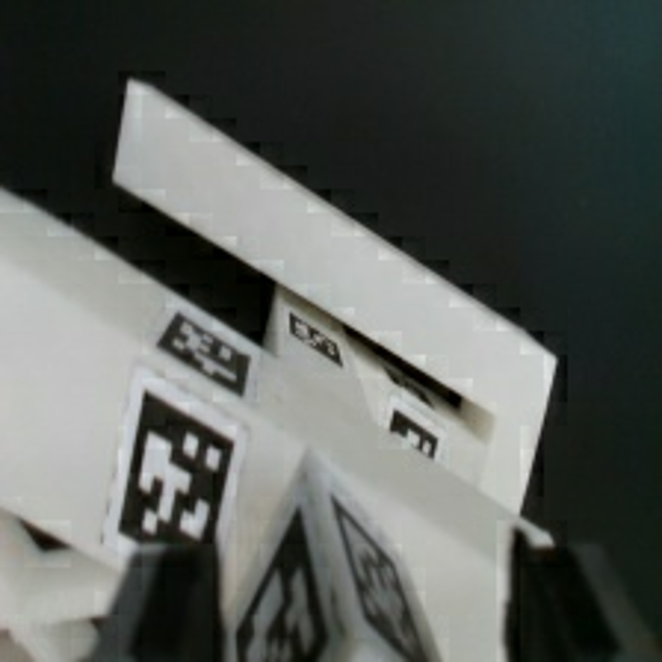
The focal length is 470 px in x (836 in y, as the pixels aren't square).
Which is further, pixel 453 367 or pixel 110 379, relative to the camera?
pixel 453 367

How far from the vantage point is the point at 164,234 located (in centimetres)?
18.3

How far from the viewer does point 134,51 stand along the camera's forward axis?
0.176 m

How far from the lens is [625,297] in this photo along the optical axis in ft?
0.690

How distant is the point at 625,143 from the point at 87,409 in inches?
8.40

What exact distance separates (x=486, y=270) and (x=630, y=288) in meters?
0.067

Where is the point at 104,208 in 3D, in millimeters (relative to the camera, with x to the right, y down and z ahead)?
(-89, -25, 180)

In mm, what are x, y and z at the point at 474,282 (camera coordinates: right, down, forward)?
(60, -11, 203)

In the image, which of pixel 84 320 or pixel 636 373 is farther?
pixel 636 373

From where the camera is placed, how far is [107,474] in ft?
0.331

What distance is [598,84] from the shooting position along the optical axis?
0.655ft

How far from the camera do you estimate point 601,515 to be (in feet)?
0.726

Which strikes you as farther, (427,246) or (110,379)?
(427,246)

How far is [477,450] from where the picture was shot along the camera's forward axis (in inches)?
7.18

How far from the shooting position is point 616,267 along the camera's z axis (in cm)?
20.9

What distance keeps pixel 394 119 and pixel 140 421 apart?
0.128 metres

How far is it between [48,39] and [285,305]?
102 mm

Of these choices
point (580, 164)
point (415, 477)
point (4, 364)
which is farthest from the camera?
point (580, 164)

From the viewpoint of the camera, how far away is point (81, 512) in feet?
0.332

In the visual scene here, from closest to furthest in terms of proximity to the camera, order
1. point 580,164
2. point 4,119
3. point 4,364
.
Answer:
1. point 4,364
2. point 4,119
3. point 580,164

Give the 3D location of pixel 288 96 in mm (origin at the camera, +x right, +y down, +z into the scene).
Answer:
(-19, -52, 187)

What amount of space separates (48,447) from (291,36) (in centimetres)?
12.5

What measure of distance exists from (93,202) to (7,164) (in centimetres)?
3.0
